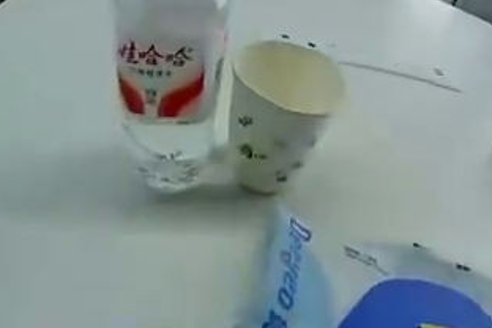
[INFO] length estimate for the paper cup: 92 millimetres
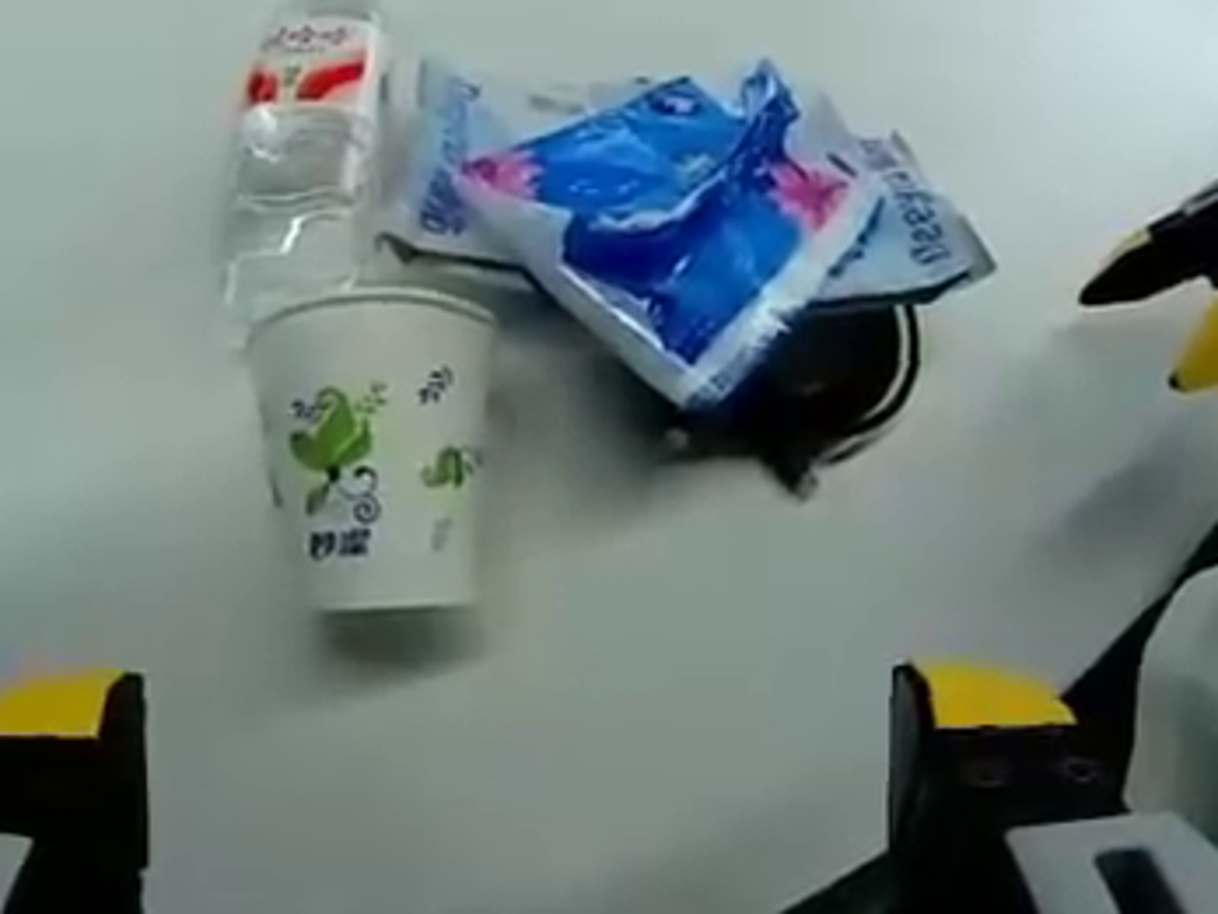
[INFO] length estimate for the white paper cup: 81 millimetres
